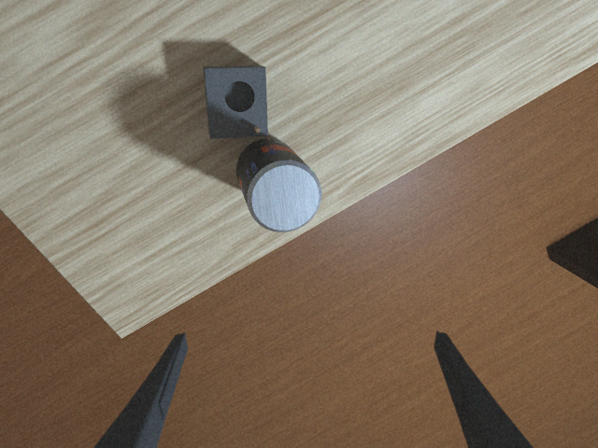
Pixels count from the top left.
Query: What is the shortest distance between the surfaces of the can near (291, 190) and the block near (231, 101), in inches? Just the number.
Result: 0.4
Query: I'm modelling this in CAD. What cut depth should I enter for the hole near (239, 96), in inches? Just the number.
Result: 0.7
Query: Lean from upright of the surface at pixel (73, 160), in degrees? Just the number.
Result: 90
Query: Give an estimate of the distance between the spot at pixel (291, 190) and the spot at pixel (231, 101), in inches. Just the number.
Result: 5.0
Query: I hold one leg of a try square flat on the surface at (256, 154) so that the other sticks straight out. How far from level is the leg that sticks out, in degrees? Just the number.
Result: 0
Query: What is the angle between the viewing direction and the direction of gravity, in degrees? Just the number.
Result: 26
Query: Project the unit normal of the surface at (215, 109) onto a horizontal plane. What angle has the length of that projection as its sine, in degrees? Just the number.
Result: 0
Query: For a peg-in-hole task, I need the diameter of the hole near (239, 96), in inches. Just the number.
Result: 1.2
